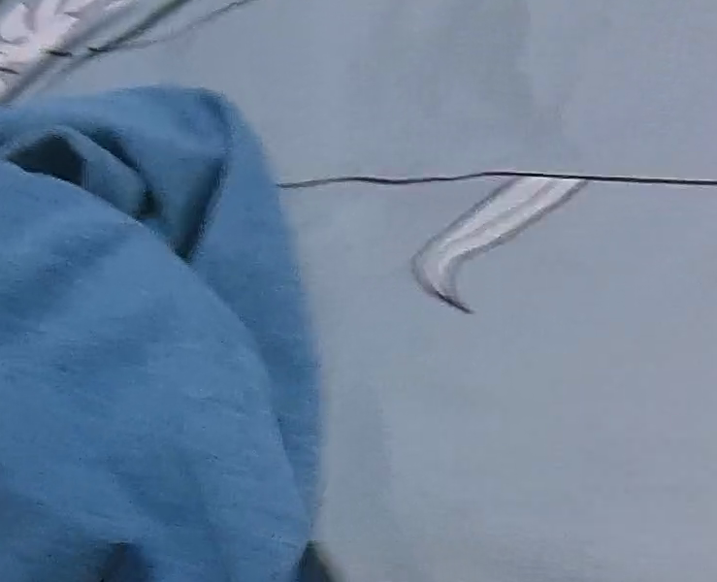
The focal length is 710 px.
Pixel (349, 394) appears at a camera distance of 21 centimeters.
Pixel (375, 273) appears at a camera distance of 24 centimeters.
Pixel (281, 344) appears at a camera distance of 18 centimeters.
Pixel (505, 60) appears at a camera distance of 29 centimeters.
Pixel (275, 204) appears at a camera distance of 22 centimeters.
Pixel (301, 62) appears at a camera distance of 33 centimeters.
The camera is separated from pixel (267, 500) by 14 centimeters.
